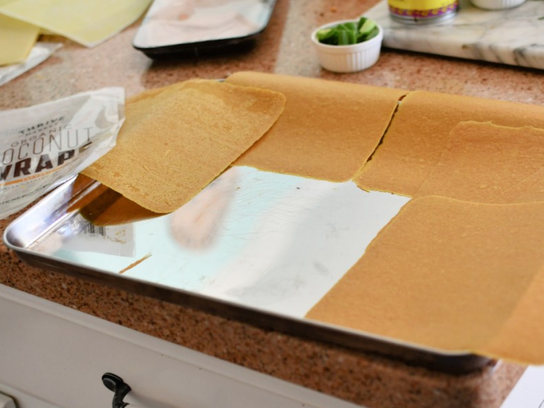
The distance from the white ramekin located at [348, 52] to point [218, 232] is 347 millimeters.
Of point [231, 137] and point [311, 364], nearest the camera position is point [311, 364].
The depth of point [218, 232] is 1047 millimeters.
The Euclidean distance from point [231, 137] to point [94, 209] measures 168 millimeters.
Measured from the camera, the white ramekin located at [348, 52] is 1284 millimeters away.
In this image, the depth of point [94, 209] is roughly 1118 millimeters.
